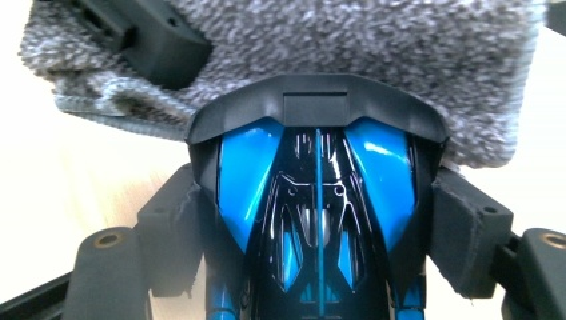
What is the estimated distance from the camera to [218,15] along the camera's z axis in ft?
0.249

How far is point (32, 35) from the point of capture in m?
0.084

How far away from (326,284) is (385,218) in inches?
0.91

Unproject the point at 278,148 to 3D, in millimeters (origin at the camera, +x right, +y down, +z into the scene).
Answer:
(-1, -3, 76)

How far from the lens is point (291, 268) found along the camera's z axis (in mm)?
77

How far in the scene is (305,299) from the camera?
0.250 feet

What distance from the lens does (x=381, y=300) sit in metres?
0.075

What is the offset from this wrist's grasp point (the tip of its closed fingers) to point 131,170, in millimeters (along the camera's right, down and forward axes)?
(-123, 1, 107)

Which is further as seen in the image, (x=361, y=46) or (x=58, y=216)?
(x=58, y=216)

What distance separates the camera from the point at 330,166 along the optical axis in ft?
0.249

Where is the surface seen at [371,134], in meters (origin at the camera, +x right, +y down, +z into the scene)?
(0.023, -0.007, 0.075)

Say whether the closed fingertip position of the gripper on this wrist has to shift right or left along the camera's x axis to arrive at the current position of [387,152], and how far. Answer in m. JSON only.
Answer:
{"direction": "right", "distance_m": 0.018}

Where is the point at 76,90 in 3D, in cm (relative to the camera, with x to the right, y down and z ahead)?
(-6.4, -2.2, 8.9)

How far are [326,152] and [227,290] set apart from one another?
0.044 metres

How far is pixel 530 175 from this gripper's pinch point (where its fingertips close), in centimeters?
20.1

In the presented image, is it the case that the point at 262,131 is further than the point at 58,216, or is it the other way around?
the point at 58,216

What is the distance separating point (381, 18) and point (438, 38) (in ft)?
0.052

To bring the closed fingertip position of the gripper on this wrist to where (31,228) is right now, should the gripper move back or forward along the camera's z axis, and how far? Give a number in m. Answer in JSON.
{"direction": "forward", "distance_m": 0.084}

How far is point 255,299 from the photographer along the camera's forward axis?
7.9 cm

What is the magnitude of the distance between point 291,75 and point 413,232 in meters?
0.051

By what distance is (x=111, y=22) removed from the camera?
0.250 feet

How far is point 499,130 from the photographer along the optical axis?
0.083m

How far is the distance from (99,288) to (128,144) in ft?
0.676

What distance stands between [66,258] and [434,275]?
23.3 cm
